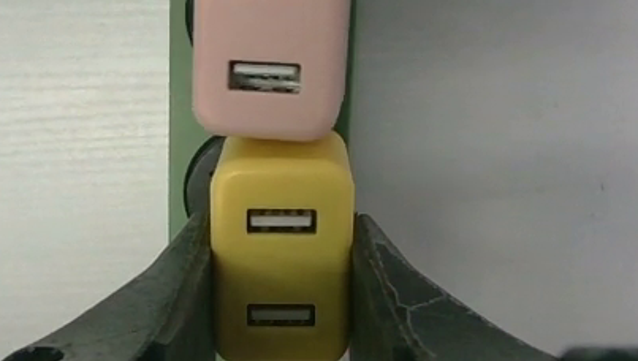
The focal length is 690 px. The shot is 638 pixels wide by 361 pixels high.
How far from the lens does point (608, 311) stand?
0.214 metres

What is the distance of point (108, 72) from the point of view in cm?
19.6

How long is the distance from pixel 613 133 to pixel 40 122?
16.8 cm

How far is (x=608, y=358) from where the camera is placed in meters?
0.035

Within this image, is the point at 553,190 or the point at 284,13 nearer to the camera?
the point at 284,13

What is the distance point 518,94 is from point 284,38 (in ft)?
0.342

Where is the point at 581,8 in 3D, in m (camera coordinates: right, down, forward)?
(0.072, -0.047, 0.189)

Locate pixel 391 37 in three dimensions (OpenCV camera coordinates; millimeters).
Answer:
(20, -40, 192)

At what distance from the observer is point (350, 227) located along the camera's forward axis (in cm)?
12.2

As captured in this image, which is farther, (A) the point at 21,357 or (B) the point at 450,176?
(B) the point at 450,176

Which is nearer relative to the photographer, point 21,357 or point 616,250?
point 21,357

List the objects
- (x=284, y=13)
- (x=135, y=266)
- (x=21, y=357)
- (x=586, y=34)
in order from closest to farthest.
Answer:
(x=21, y=357) → (x=284, y=13) → (x=586, y=34) → (x=135, y=266)

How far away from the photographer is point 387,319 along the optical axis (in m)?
0.091

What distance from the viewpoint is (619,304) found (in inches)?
8.41

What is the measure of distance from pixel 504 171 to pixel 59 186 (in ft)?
0.439

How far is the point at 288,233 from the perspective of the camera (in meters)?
0.120

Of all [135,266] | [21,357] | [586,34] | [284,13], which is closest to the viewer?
[21,357]

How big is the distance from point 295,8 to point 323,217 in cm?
3.6

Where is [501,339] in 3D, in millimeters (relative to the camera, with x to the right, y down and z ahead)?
(21, 18, 81)

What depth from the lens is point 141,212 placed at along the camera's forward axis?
0.209 metres

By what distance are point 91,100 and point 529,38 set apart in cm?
12.7

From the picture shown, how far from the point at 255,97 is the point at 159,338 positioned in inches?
1.89

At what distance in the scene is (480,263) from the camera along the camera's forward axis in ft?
0.692
